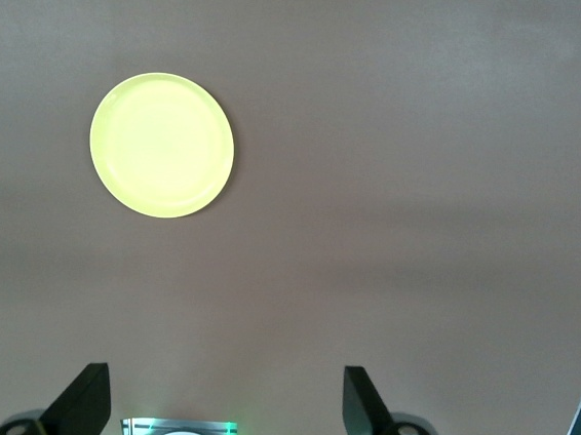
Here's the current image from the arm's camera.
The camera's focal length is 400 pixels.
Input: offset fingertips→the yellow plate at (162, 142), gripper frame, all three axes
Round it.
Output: Getting the fingertips onto the yellow plate requires moving 0.11 metres left, 0.13 metres up and 0.38 metres forward.
